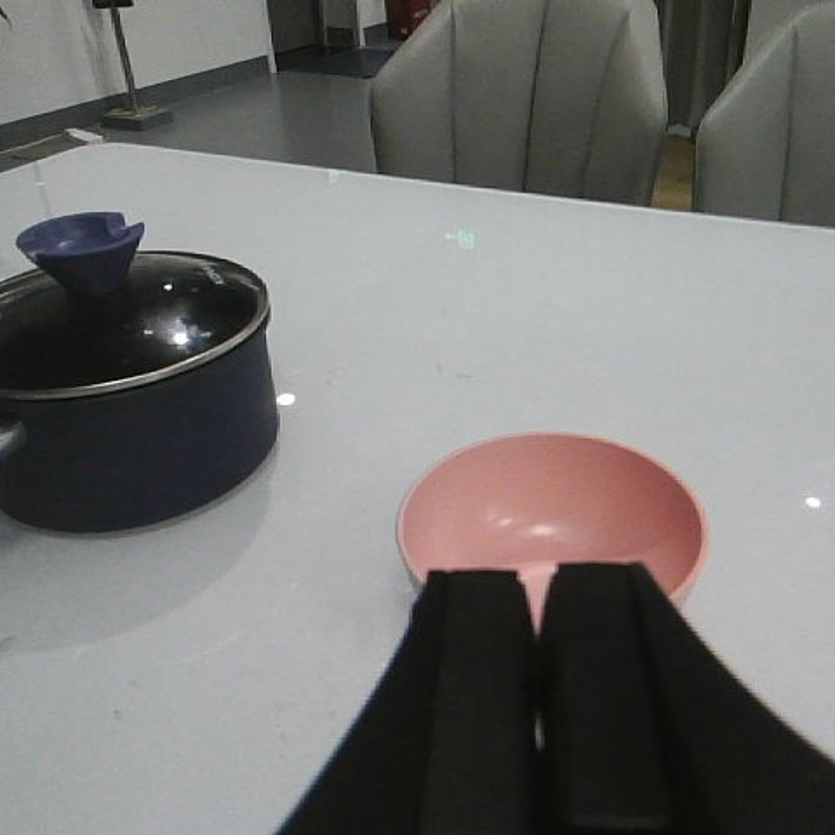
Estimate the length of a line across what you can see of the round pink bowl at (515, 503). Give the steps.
Actual span ≈ 13.6 cm
Edge pixels: (400, 546), (700, 506)
Span in pixels = √((700 − 400)² + (546 − 506)²) = 303 px
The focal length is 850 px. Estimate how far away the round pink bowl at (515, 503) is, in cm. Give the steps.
Distance = focal length × actual span / span in pixels = 850 × 13.6 / 303 = 38.2 cm
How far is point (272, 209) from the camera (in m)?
0.888
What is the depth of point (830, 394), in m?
0.574
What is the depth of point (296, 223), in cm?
85.3
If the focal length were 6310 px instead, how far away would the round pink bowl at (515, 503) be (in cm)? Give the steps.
Distance = focal length × actual span / span in pixels = 6310 × 13.6 / 303 = 283.2 cm
